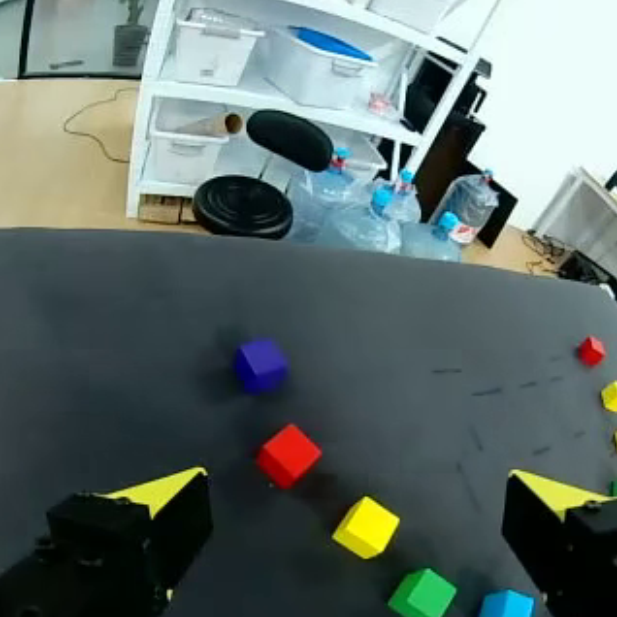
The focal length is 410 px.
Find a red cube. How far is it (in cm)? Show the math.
Location: (288, 454)
Endpoints: (270, 439), (303, 472)
Size in pixels = sqrt((303 - 270)**2 + (472 - 439)**2) = 47 px
Physical size ~ 3.1 cm
Distance = focal length * physical size / size in pixels = 410 * 3.1 / 47 = 27.0 cm
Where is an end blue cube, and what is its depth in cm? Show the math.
Location: (262, 367)
Endpoints: (249, 342), (272, 389)
Size in pixels = sqrt((272 - 249)**2 + (389 - 342)**2) = 52 px
Physical size ~ 4.1 cm
Distance = focal length * physical size / size in pixels = 410 * 4.1 / 52 = 32.3 cm
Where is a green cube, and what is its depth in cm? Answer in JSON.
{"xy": [422, 598], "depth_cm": 22.3}
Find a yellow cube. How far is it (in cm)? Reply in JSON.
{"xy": [365, 532], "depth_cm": 24.4}
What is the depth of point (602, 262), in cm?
298.6
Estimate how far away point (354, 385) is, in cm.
36.4
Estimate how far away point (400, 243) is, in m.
1.390
